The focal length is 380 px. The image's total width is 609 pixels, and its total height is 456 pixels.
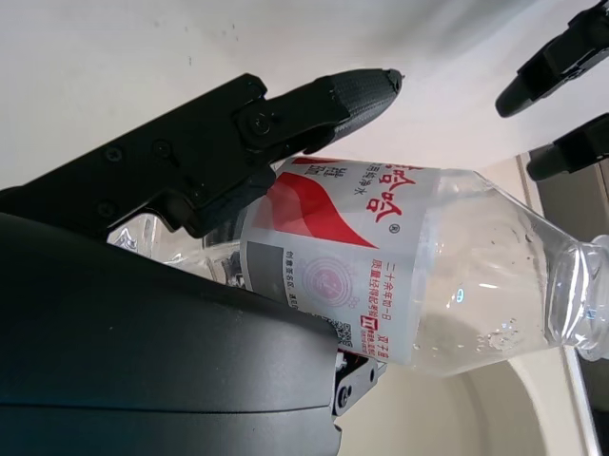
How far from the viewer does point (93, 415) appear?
0.165 ft

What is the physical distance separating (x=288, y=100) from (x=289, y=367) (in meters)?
0.061

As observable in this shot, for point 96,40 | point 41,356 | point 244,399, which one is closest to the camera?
point 41,356

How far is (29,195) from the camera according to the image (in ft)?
0.216

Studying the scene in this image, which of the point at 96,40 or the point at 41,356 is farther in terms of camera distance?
the point at 96,40

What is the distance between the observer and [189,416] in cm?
6.0

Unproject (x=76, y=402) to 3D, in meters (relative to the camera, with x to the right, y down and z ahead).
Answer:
(-0.031, 0.023, 0.049)

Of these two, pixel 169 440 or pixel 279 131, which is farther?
pixel 279 131

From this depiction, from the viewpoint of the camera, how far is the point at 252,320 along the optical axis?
0.070 metres

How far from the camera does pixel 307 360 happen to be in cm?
8.2

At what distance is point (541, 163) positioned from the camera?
0.959 feet

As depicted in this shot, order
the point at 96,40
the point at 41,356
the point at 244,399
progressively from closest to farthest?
the point at 41,356 < the point at 244,399 < the point at 96,40

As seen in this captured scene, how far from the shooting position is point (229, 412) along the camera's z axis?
2.58 inches

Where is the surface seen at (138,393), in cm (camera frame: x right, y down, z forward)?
(-2.6, 2.4, 5.5)

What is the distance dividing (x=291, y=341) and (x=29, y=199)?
56 millimetres

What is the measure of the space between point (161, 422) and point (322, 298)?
4.8 centimetres

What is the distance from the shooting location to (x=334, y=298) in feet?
0.308

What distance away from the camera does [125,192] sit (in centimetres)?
7.3

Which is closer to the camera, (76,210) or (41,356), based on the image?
(41,356)

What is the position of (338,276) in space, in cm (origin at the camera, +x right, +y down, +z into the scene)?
(0.6, 1.2, 9.1)

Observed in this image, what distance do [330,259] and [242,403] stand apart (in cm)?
3.8

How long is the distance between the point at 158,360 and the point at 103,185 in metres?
0.036
